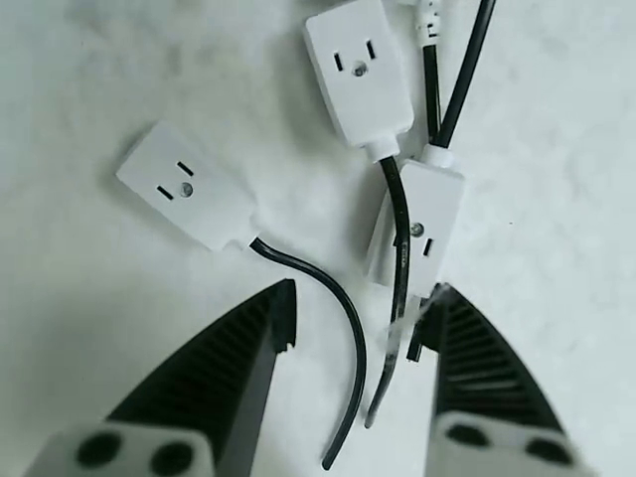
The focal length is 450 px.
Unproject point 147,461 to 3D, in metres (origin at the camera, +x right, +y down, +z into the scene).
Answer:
(-0.025, 0.035, 0.070)

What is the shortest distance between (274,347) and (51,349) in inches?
5.17

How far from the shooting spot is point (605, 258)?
193 mm

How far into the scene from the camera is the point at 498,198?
18.9 cm

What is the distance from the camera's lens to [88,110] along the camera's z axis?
0.18 m

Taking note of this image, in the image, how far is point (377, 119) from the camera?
0.16m

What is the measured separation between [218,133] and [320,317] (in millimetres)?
89

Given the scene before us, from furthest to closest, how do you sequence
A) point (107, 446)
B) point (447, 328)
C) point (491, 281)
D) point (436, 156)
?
point (491, 281), point (436, 156), point (447, 328), point (107, 446)

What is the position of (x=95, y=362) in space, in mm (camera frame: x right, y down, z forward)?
(-96, 57, 201)

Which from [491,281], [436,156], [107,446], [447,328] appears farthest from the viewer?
[491,281]

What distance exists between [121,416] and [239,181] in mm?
120

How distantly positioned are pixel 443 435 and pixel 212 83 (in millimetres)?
157

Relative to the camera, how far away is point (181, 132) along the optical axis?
7.32 inches

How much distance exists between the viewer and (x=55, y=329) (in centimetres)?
19.8

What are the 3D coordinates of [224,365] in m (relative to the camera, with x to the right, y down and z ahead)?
(-0.019, 0.029, 0.098)

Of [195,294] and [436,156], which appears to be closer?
[436,156]

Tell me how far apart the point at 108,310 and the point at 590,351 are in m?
0.21

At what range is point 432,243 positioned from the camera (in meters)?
0.17

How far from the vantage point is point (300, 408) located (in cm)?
20.4

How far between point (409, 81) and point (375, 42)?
0.093 feet

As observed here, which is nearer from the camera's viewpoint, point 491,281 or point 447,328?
point 447,328

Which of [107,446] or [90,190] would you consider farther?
[90,190]

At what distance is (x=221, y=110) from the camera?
18.5 centimetres
